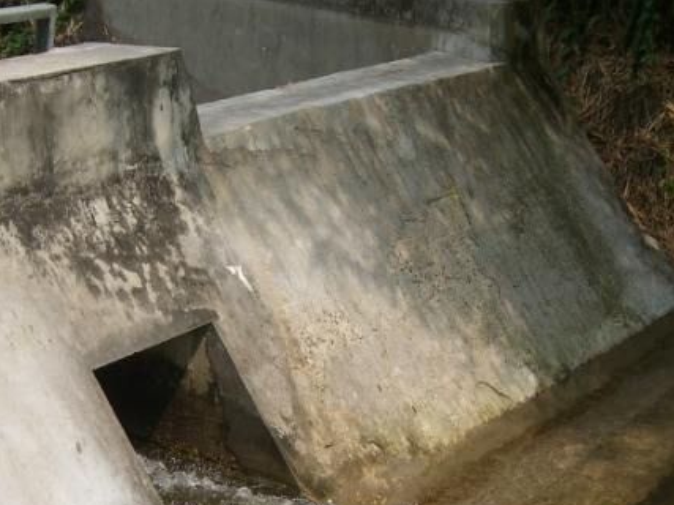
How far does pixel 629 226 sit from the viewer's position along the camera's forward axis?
7950 millimetres

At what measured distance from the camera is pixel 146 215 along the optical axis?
533cm

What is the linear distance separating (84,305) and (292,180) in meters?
1.51

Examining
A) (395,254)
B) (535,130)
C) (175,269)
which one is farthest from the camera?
(535,130)

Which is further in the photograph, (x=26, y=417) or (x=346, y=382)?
(x=346, y=382)

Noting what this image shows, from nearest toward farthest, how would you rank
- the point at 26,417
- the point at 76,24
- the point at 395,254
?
the point at 26,417
the point at 395,254
the point at 76,24

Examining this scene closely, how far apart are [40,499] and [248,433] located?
1246 mm

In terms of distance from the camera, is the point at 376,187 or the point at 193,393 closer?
the point at 193,393

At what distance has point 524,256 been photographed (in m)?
6.99

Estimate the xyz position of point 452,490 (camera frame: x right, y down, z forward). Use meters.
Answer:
(0.44, 0.92, 5.67)

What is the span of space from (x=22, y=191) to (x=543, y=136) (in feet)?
11.9

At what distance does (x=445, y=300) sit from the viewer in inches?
251

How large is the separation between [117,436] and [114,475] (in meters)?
0.17

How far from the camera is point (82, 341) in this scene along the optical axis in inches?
187

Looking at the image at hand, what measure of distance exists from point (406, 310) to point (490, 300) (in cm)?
60

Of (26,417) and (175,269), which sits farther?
(175,269)

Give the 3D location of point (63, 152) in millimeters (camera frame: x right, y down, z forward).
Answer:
(-938, -345, 5030)

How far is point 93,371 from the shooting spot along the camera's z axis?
16.2 ft

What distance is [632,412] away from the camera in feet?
21.3

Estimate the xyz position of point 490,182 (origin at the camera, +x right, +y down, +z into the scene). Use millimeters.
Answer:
(727, -331, 7137)

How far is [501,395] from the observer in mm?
6253

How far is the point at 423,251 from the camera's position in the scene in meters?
6.47

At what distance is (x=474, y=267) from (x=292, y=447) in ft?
5.61
